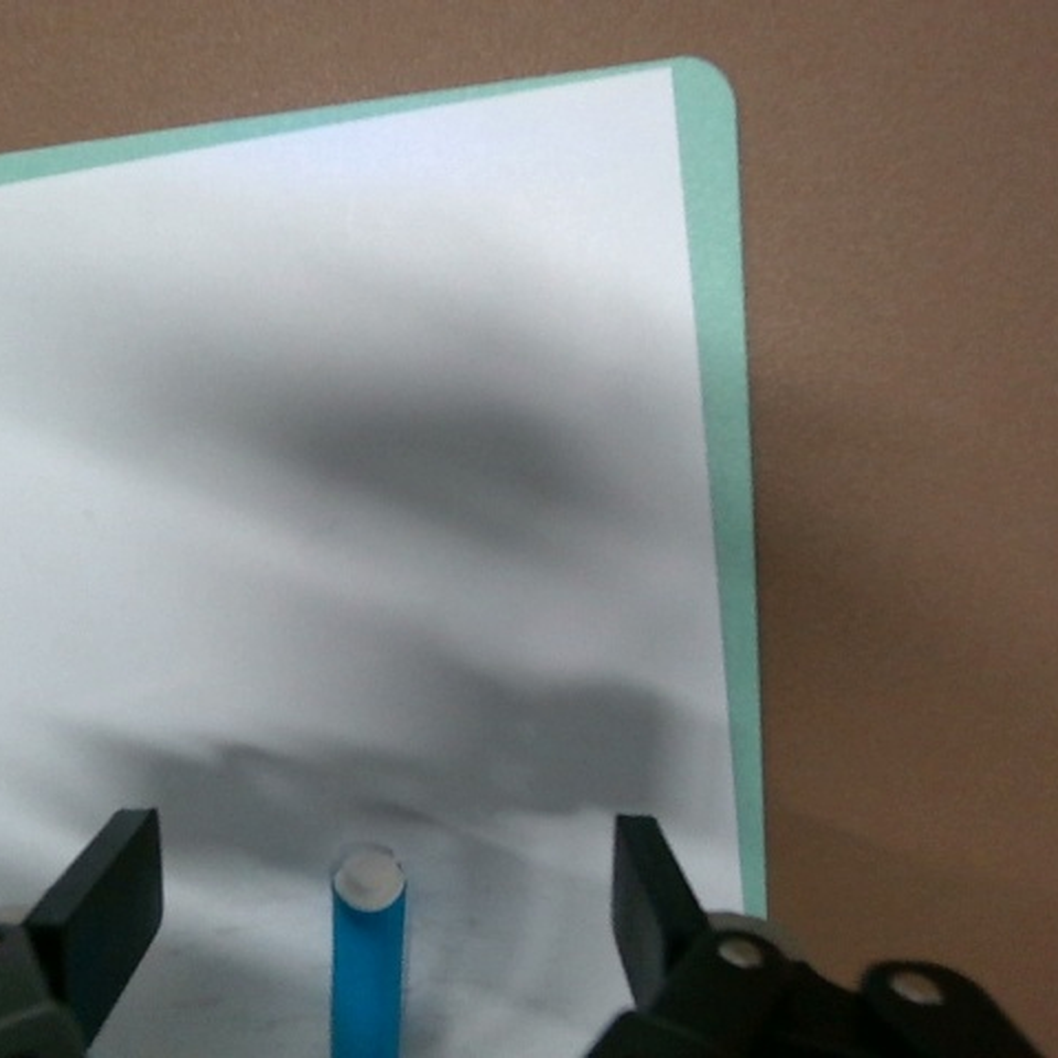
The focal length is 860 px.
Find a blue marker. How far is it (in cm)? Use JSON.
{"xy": [369, 880], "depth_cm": 18.5}
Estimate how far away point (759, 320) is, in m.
0.162
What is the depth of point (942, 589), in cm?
17.4
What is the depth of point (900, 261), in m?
0.159
